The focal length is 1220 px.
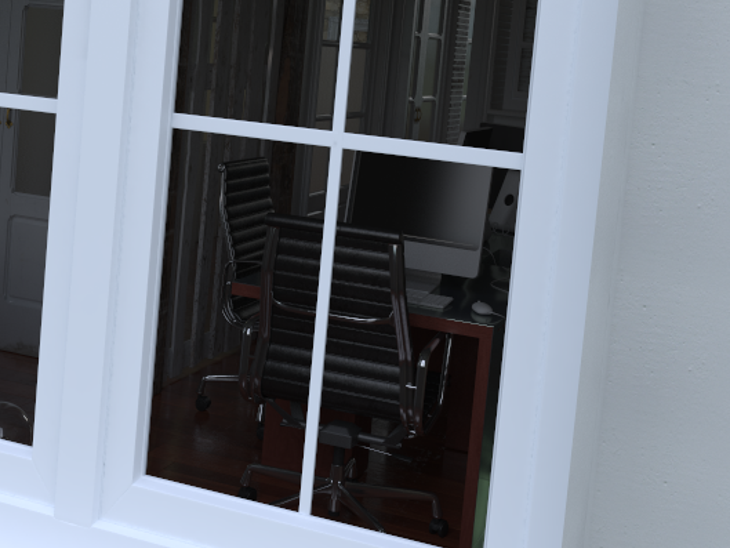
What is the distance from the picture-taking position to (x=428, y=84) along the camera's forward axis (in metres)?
8.56

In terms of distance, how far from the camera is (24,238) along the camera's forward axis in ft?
18.0

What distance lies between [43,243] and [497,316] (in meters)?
2.45

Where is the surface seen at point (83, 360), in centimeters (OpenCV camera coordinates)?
(-43, 13, 189)

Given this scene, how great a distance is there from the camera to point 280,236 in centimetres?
363

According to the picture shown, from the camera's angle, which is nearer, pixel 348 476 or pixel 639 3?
pixel 639 3

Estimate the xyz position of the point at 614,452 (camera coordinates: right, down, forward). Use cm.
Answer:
(35, 25, 178)

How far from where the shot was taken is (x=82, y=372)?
1896mm

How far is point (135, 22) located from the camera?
1.79 m

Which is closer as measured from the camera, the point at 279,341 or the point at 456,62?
the point at 279,341

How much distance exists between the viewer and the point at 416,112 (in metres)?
8.30

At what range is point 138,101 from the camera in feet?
5.95

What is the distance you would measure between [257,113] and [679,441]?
4.29 metres

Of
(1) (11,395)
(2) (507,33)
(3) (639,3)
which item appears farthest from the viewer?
(2) (507,33)

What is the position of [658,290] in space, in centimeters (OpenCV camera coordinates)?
(40, 2, 173)

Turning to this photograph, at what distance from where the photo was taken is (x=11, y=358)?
5.49m

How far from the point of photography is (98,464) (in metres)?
1.91

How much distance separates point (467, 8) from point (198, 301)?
432cm

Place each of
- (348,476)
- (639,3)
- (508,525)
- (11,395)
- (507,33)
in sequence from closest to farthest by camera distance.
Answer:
(639,3) < (508,525) < (348,476) < (11,395) < (507,33)

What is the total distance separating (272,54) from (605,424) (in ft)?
14.3

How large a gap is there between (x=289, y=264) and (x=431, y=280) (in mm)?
777

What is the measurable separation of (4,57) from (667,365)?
4301 millimetres

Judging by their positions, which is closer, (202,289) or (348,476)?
(348,476)
